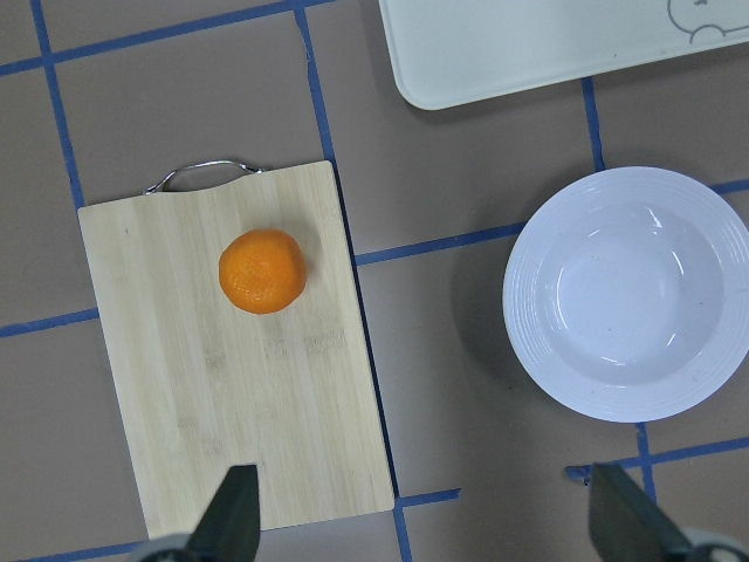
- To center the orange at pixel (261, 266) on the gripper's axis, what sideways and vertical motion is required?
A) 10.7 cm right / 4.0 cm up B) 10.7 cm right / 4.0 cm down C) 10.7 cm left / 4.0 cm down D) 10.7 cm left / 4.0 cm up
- D
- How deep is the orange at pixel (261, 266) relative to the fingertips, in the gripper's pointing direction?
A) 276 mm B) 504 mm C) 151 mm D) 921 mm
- A
